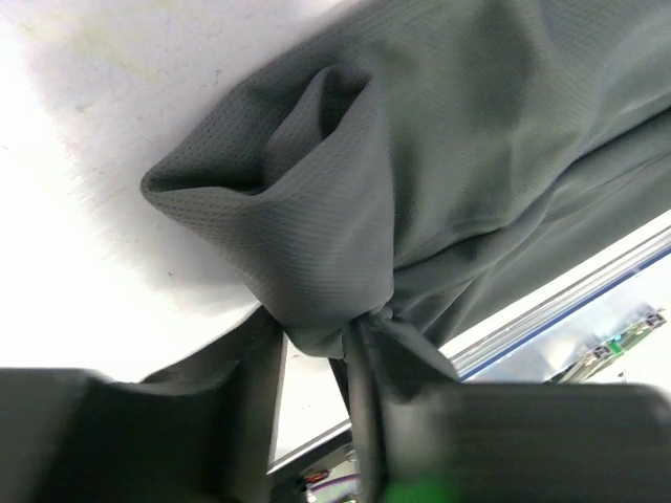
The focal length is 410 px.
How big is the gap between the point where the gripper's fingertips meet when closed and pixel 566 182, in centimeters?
11.8

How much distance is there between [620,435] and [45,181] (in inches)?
4.09

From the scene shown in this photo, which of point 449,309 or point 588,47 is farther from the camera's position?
point 449,309

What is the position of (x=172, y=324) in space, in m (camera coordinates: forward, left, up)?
(0.143, 0.056, -0.025)

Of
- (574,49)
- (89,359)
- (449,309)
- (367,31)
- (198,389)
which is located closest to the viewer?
(198,389)

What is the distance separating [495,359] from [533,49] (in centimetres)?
36.4

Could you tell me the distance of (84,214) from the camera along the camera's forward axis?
9.6 centimetres

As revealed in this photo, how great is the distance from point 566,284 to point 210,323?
0.308m

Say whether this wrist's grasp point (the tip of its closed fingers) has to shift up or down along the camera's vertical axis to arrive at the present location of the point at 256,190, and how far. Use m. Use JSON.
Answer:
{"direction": "up", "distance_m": 0.034}

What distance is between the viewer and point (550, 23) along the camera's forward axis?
103mm

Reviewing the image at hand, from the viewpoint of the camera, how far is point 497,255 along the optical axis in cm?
18.4

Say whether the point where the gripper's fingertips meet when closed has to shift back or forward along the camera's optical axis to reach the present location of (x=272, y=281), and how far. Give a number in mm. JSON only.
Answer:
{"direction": "back", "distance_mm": 39}

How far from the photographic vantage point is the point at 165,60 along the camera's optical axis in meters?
0.079

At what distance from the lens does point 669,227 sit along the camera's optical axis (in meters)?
0.355

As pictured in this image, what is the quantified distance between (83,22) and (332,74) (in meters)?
0.048

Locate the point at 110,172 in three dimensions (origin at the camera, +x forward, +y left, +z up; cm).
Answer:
(9.1, 5.0, 1.8)

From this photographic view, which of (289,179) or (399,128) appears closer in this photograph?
(289,179)

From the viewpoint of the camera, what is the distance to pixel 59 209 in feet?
0.302

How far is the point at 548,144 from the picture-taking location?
0.137 m

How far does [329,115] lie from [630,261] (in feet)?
1.329

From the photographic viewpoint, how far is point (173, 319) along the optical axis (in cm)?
14.1

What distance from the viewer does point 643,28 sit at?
0.119m

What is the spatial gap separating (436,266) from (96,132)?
13.7cm

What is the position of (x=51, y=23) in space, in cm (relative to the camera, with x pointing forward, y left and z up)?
(6.7, 4.7, 3.8)

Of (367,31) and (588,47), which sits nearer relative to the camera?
(367,31)

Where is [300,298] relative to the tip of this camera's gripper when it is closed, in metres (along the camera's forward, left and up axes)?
(-0.034, 0.004, 0.005)

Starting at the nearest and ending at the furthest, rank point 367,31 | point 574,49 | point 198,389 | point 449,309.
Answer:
point 198,389, point 367,31, point 574,49, point 449,309
